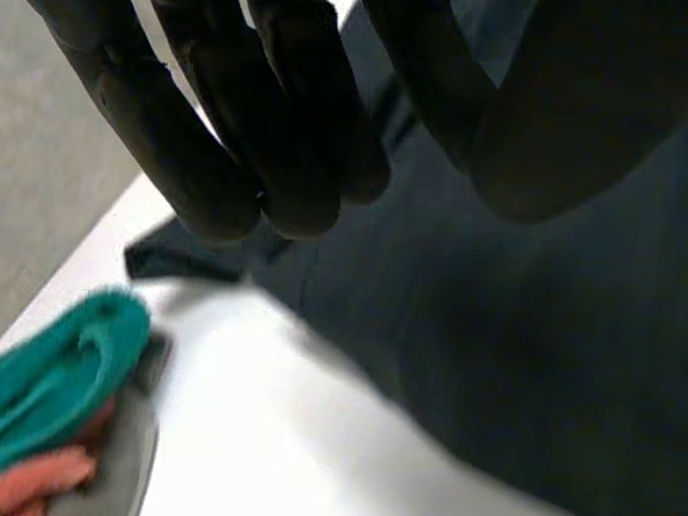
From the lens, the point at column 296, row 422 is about 30.2cm away.
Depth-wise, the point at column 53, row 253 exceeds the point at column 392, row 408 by 41.7cm.
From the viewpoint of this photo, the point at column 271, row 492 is 28.5cm away.
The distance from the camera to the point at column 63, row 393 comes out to 34.5cm.
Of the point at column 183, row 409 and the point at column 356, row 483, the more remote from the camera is the point at column 183, row 409.
